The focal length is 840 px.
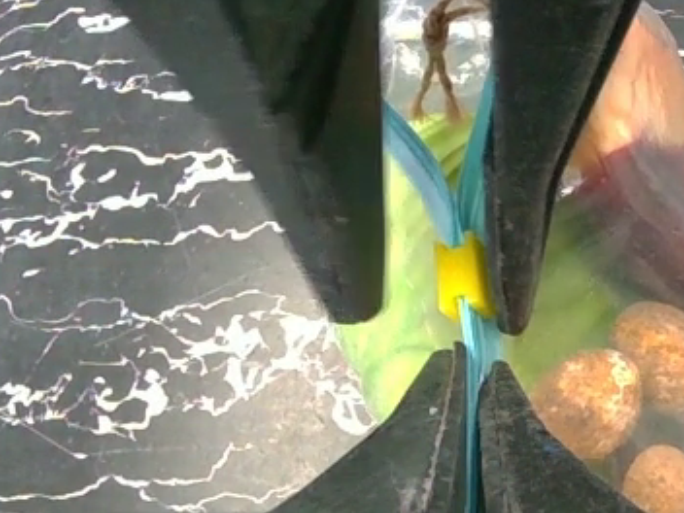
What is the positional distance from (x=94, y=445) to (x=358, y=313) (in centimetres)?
33.7

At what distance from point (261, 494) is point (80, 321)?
0.148 metres

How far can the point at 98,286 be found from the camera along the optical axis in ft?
1.600

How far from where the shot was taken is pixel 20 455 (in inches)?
18.36

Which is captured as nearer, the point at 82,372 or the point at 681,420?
the point at 681,420

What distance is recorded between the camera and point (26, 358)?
1.600 feet

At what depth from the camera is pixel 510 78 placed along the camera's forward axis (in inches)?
4.08

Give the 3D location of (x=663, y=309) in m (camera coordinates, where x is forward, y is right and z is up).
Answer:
(0.164, 0.066, -0.011)

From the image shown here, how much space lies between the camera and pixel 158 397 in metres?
0.448

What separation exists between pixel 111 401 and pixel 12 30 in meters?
0.273

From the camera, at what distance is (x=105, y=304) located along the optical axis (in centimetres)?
48.2

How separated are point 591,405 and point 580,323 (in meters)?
0.016

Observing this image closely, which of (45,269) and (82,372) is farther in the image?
(45,269)

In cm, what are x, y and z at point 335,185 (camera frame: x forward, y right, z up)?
(13.1, 0.0, 1.1)

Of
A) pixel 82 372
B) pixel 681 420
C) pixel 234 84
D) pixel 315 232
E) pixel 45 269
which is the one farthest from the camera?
pixel 45 269

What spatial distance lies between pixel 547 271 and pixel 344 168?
0.047 meters

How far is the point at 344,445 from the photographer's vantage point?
402 mm

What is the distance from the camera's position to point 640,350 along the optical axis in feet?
0.524

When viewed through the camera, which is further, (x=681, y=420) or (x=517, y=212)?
(x=681, y=420)

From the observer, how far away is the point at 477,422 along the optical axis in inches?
5.16

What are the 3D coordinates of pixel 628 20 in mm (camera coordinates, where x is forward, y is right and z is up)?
(98, 35, 29)

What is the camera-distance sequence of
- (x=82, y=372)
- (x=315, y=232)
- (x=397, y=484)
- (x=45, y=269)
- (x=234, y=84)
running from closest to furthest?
(x=397, y=484) < (x=234, y=84) < (x=315, y=232) < (x=82, y=372) < (x=45, y=269)
